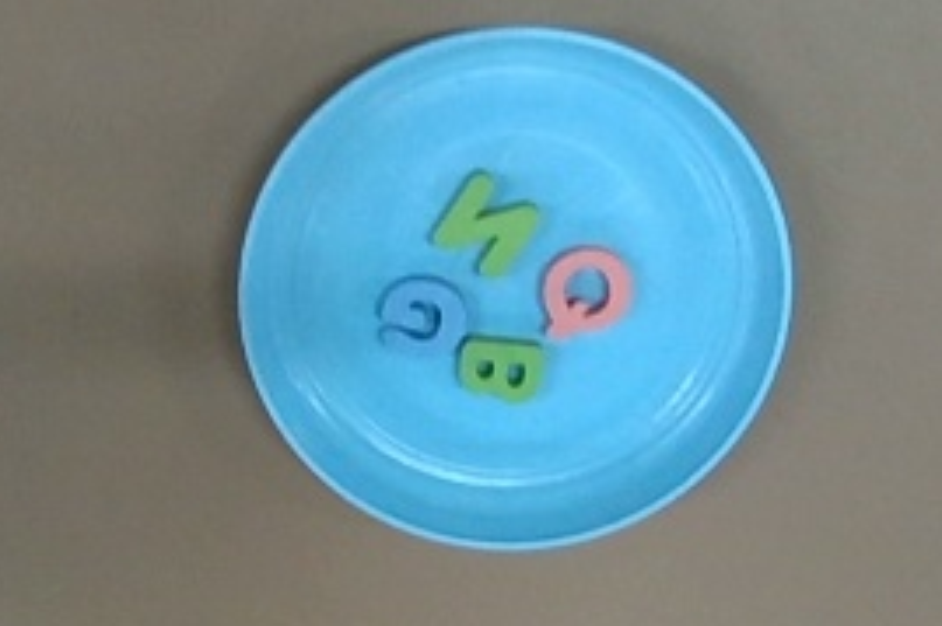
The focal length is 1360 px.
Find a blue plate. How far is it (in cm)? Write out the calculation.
Position in the image: (520, 267)
Edge pixels: (269, 410), (761, 165)
Size in pixels = sqrt((761 - 269)**2 + (410 - 165)**2) = 550 px
True size ~ 19.7 cm
Depth = focal length * true size / size in pixels = 1360 * 19.7 / 550 = 48.7 cm
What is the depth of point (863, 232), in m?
0.501
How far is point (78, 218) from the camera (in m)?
0.498
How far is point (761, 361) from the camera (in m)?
0.497
